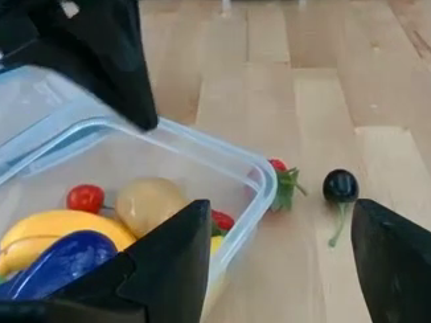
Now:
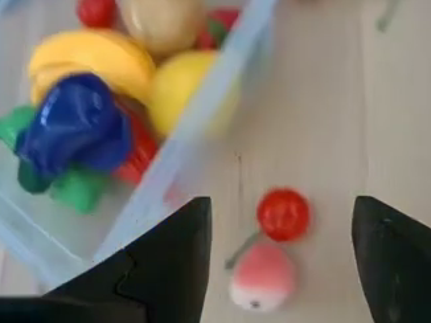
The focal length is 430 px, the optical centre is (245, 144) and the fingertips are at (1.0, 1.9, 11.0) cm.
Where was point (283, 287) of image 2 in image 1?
out of view
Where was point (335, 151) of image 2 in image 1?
out of view
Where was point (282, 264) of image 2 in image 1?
out of view
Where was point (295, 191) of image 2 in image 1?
out of view
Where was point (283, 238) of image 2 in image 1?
out of view
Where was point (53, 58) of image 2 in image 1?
[37, 232]
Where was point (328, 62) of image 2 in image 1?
[291, 268]
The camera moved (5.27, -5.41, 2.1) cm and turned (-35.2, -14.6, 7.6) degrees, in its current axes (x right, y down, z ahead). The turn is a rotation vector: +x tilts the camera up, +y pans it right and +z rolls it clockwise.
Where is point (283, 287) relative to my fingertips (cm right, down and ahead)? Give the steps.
Same point in image 1: out of view, so can't triangulate
Depth ~ 18.8 cm
Right of the camera = (x - centre x) * depth / focal length = (283 - 245) * 18.8 / 430 = 1.7 cm
Down from the camera = (y - centre y) * depth / focal length = (287 - 144) * 18.8 / 430 = 6.3 cm
From the fingertips = (right, down, depth) - fingertips = (1.7, 6.3, 18.8) - (1.0, 1.9, 11.0) = (0.7, 4.4, 7.8) cm
Between the fingers? no
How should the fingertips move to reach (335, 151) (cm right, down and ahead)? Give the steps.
Same point in image 1: out of view, so can't triangulate
Depth ~ 21.5 cm
Right of the camera = (x - centre x) * depth / focal length = (335 - 245) * 21.5 / 430 = 4.5 cm
Down from the camera = (y - centre y) * depth / focal length = (151 - 144) * 21.5 / 430 = 0.3 cm
From the fingertips = (right, down, depth) - fingertips = (4.5, 0.3, 21.5) - (1.0, 1.9, 11.0) = (3.5, -1.6, 10.5) cm
Between the fingers? no
